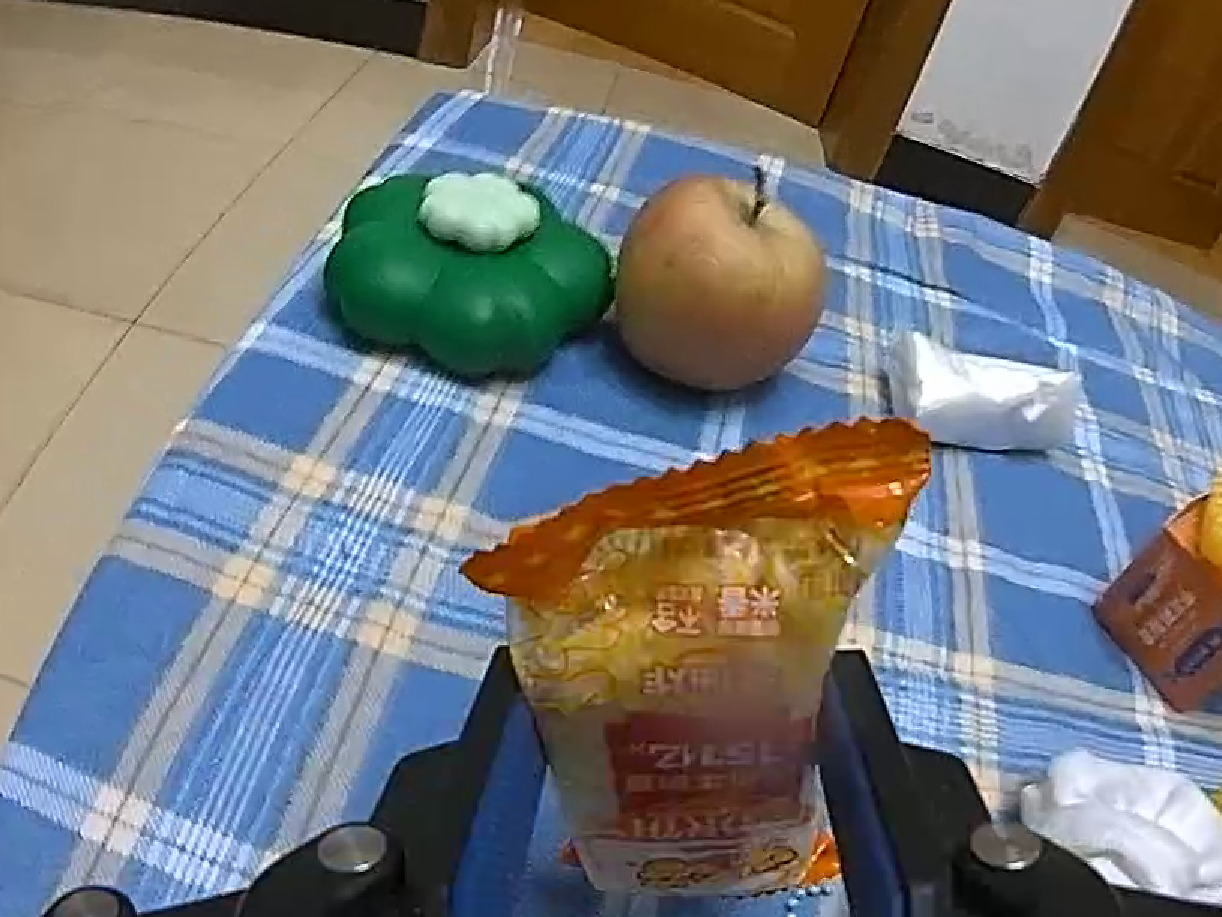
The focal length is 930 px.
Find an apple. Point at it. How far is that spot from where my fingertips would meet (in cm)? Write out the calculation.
Where the fingertips would meet: pixel (689, 678), depth ≈ 13.1 cm
Apple: pixel (722, 281), depth ≈ 26.9 cm
Forward = object depth - fingertip depth = 26.9 - 13.1 = 13.8 cm
Right of the fingertips ≈ 1.0 cm
Down from the fingertips ≈ -8.1 cm
Total distance = √(forward² + right² + down²) = √(13.8² + 1.0² + (-8.1)²) = 16.0 cm
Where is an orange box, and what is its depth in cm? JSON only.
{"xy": [1191, 620], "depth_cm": 24.8}
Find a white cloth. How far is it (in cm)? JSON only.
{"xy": [1149, 830], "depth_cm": 17.6}
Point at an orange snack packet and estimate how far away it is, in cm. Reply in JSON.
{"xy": [682, 607], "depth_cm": 10.0}
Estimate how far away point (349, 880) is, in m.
0.069
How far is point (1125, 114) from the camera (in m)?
2.019
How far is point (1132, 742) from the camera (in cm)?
24.3
